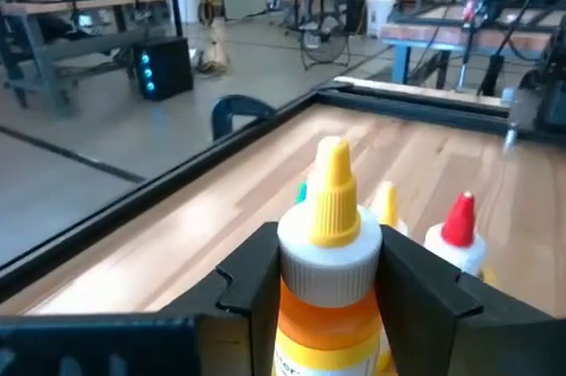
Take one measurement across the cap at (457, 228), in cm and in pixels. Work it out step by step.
Physical span ≈ 2.2 cm
Opposite edges: (457, 197), (457, 246)
Apparent span = 246 - 197 = 49 px
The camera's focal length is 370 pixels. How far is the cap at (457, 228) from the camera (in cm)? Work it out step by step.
Distance from the camera = focal length * physical span / apparent span = 370 * 2.2 / 49 = 16.6 cm
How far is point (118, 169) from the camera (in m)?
2.29
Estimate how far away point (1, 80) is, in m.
3.92
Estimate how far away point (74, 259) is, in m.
0.32
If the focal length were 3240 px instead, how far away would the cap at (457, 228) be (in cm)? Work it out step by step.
Distance from the camera = focal length * physical span / apparent span = 3240 * 2.2 / 49 = 145.5 cm
